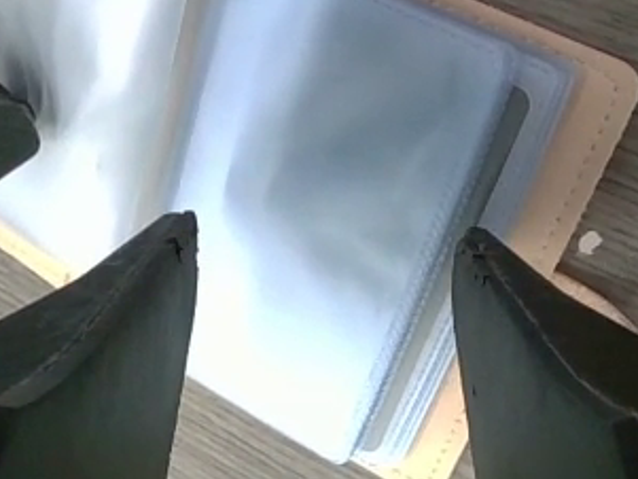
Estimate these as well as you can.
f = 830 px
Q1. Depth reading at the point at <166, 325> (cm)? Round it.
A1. roughly 13 centimeters

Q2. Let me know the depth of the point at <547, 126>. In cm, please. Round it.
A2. roughly 15 centimeters

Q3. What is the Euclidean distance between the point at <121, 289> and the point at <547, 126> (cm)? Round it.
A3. roughly 8 centimeters

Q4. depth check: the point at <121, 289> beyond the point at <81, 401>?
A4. yes

